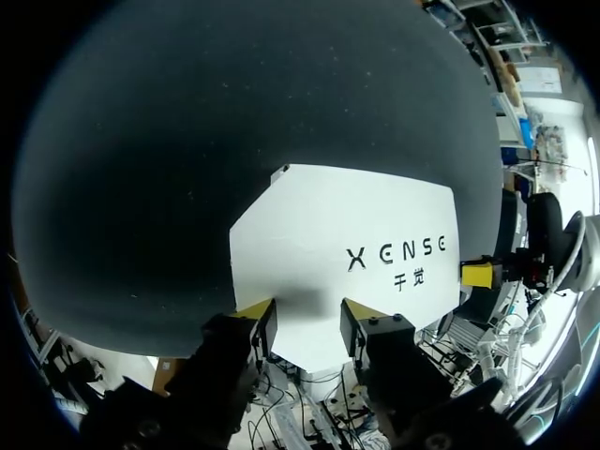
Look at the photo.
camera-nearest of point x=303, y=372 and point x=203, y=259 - point x=203, y=259
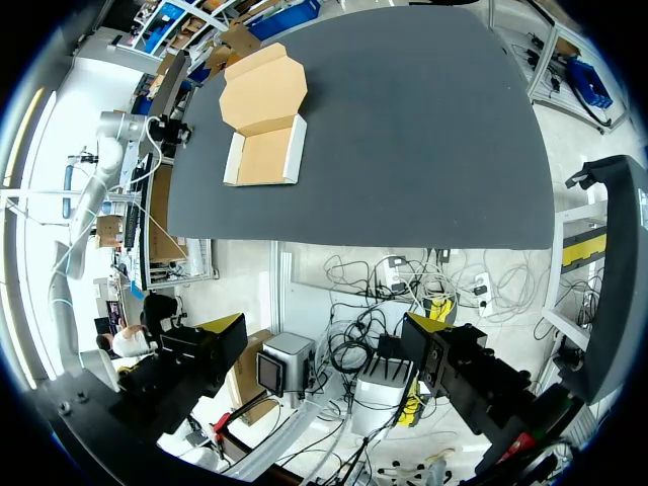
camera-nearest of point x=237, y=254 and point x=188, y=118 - point x=188, y=118
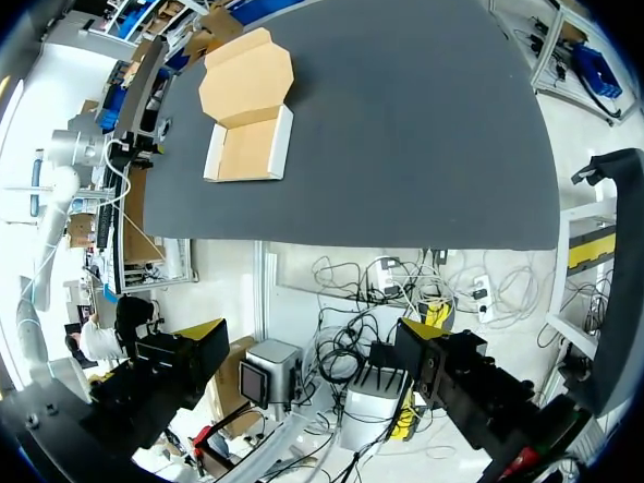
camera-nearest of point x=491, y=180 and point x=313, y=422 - point x=491, y=180
